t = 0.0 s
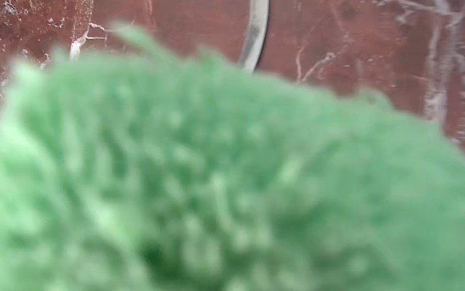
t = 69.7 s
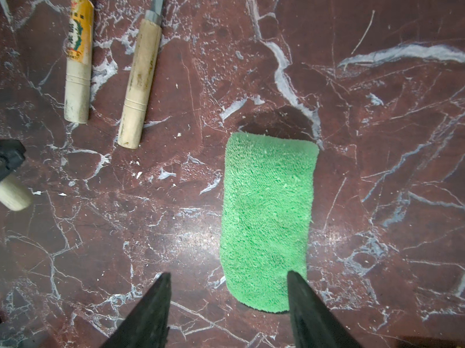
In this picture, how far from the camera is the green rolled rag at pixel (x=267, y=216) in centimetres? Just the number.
16.8

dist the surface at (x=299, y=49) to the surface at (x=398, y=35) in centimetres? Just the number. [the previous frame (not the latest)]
6.7

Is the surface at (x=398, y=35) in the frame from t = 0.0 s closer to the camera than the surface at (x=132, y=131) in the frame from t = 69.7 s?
no

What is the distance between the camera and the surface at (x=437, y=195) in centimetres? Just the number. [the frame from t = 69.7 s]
18.8

